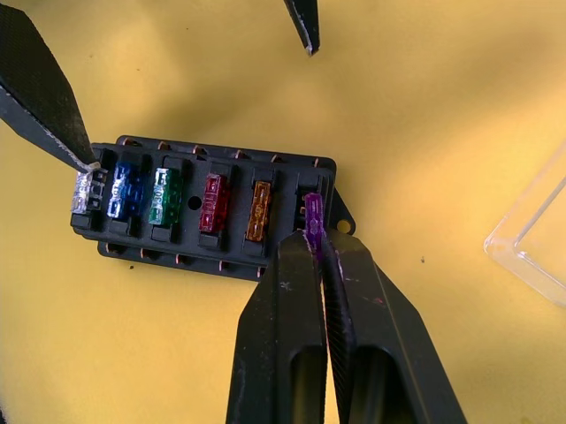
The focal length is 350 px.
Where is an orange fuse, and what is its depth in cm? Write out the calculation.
Location: (262, 192)
Opposite edges: (254, 240), (265, 182)
Apparent span = √((265 - 254)² + (240 - 182)²) = 59 px
Physical span ≈ 2.0 cm
Distance = focal length · physical span / apparent span = 350 · 2.0 / 59 = 11.9 cm
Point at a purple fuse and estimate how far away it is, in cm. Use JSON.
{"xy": [313, 199], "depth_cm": 10.5}
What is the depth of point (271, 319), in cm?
6.3
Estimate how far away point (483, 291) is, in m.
0.124
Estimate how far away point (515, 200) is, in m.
0.127
